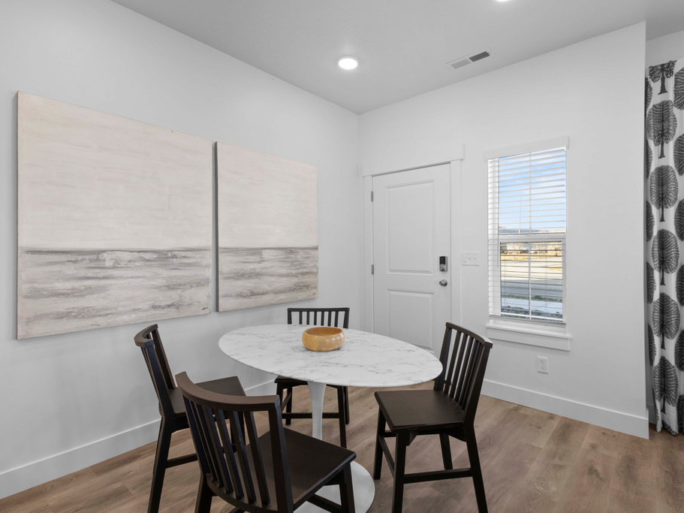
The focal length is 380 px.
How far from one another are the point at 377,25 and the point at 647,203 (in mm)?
2220

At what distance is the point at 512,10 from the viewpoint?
230cm

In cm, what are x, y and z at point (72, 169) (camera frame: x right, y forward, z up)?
(-146, 210, 47)

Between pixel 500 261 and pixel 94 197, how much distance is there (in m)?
2.89

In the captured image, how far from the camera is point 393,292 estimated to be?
382 centimetres

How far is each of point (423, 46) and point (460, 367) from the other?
89.1 inches

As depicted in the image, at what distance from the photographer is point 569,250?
272cm

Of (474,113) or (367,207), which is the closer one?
(474,113)

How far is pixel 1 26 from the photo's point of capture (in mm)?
1926

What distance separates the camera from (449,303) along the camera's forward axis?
339 cm

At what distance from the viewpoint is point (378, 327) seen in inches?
155

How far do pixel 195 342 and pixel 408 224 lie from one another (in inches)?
85.6

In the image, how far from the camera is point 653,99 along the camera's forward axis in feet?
8.22

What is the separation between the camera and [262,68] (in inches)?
122

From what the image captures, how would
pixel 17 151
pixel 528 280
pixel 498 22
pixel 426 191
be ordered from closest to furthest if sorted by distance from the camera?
pixel 17 151 → pixel 498 22 → pixel 528 280 → pixel 426 191

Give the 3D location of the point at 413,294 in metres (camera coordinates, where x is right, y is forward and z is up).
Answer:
(0.71, 3.68, -0.37)

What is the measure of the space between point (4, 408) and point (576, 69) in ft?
13.3

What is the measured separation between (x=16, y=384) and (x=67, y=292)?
1.64ft

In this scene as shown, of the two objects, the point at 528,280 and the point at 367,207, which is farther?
the point at 367,207

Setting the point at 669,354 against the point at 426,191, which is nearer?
the point at 669,354

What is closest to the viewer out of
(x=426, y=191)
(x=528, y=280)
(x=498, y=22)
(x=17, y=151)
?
(x=17, y=151)

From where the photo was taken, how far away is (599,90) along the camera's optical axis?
2575mm

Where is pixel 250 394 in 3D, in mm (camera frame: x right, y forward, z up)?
(-717, 2984, -1087)
